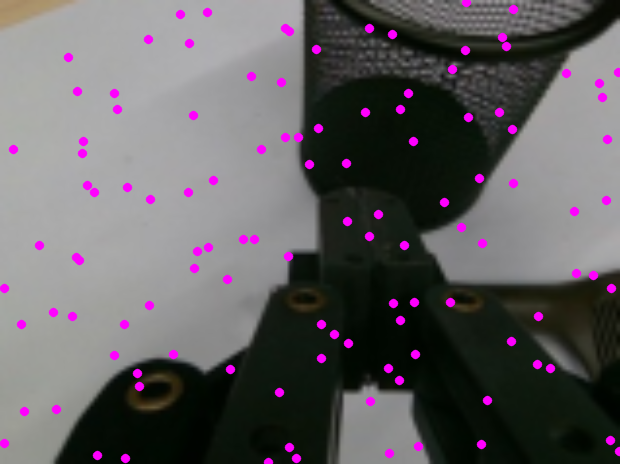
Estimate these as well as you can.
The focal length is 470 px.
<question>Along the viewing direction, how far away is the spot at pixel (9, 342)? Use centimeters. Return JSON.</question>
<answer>{"answer_cm": 16.9}</answer>
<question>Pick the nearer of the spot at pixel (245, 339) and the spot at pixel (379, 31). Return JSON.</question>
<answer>{"answer": "spot at pixel (379, 31)"}</answer>
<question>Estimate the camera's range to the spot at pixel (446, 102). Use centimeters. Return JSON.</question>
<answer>{"answer_cm": 12.3}</answer>
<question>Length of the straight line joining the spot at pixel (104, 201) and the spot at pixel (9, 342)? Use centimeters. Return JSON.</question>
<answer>{"answer_cm": 6.2}</answer>
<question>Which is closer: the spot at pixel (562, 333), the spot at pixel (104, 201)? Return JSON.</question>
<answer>{"answer": "spot at pixel (562, 333)"}</answer>
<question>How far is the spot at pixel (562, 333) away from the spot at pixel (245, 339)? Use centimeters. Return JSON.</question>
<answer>{"answer_cm": 11.4}</answer>
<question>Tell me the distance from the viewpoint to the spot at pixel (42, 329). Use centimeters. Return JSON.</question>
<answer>{"answer_cm": 17.1}</answer>
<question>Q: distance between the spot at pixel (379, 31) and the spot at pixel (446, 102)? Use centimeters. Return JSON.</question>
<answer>{"answer_cm": 2.8}</answer>
